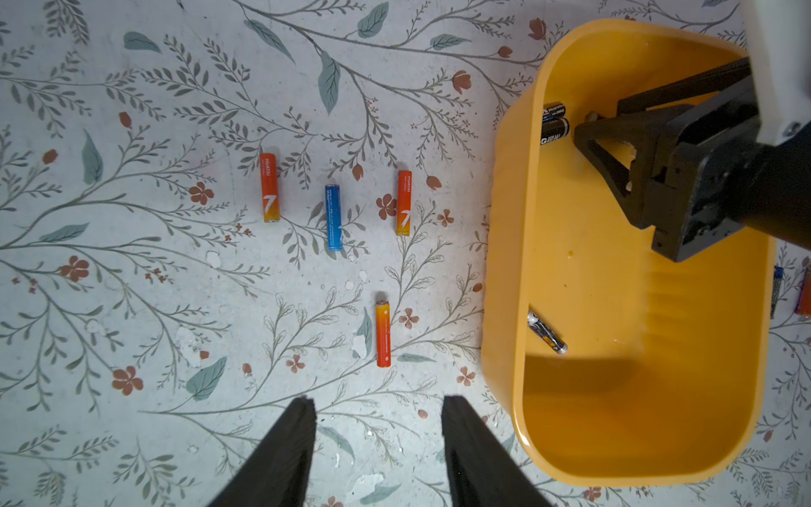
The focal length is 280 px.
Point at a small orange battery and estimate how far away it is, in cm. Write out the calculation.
Location: (381, 310)
Opposite edges: (382, 301), (384, 366)
Apparent size = √((384 - 382)² + (366 - 301)²) = 65 px
True size ≈ 4.4 cm
Distance = focal length · true size / apparent size = 280 · 4.4 / 65 = 19.0 cm
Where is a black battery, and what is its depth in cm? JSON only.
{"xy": [556, 127], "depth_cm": 21.1}
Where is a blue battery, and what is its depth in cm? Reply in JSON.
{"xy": [333, 191], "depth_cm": 19.7}
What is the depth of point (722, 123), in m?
0.137
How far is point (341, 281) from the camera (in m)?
0.208
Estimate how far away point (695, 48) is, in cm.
16.0
